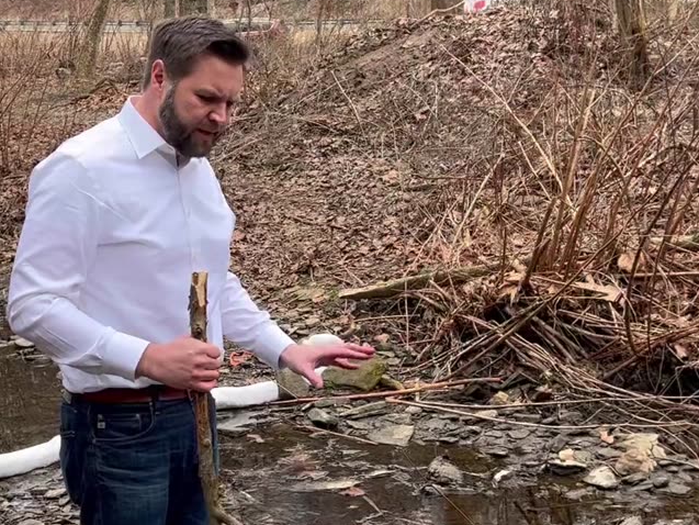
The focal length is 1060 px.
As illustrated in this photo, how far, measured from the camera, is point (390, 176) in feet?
34.0

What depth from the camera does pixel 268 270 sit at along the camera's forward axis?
8.62m

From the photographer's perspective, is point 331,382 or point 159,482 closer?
point 159,482

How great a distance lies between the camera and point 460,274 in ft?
23.2

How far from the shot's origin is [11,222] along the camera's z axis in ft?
33.8

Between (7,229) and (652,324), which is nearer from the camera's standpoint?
(652,324)

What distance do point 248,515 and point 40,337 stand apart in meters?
2.74

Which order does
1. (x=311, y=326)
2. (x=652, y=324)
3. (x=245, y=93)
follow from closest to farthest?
(x=652, y=324)
(x=311, y=326)
(x=245, y=93)

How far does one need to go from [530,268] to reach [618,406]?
39.7 inches

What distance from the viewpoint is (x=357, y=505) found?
16.0ft

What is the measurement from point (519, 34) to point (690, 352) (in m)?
6.47

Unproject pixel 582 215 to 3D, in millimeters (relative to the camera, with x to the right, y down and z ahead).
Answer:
(1304, -263, 6128)

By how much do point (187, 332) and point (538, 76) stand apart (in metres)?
7.75

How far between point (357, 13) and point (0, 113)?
888 centimetres

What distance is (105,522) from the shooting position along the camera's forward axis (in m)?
2.30

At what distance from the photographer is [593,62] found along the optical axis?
630 cm

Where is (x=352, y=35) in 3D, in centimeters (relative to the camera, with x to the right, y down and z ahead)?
(3, -317, 1488)

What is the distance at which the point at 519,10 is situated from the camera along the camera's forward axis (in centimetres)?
1255

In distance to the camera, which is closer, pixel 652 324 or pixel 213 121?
pixel 213 121

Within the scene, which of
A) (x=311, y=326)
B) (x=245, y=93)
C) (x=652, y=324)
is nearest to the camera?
(x=652, y=324)

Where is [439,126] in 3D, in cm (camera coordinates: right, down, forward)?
(90, -137, 1085)

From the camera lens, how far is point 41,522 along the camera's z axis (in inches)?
180

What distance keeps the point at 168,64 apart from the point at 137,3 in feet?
68.1
